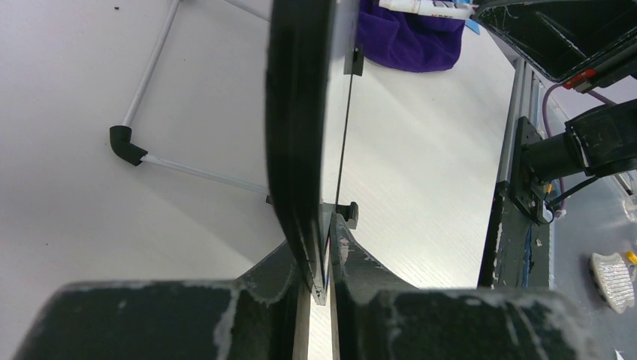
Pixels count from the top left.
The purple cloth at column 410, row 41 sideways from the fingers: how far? That's 0.11 m to the right.
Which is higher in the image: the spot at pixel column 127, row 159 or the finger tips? The spot at pixel column 127, row 159 is higher in the image.
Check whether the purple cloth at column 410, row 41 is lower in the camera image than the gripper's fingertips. No.
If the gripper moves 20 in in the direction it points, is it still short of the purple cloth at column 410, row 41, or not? no
